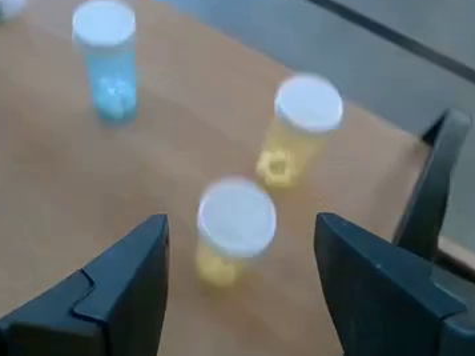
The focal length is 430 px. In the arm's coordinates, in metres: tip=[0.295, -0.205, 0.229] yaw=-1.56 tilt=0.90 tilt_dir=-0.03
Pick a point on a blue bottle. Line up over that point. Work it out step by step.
Blue bottle: at (107, 58)
Spot straight below the gripper: (219, 308)
Offset right in the picture ≈ -0.052 m
Offset up in the picture ≈ 0.091 m
Picture right, in the arm's axes = (cos(yaw), sin(yaw)) = (cos(-1.56), sin(-1.56)) = (0.011, -1.000)
Picture up, in the arm's axes = (-sin(yaw), cos(yaw)) = (1.000, 0.011)
Move = offset right × picture right + offset up × picture up = -0.052 × (0.011, -1.000) + 0.091 × (1.000, 0.011) = (0.090, 0.053) m
Target = tip + move = (0.295, -0.205) + (0.090, 0.053) = (0.385, -0.152) m
Length of the move = √(0.090² + 0.053²) = 0.104 m
Already lined up (within 0.02 m)? 0.104 ≥ 0.02, so no
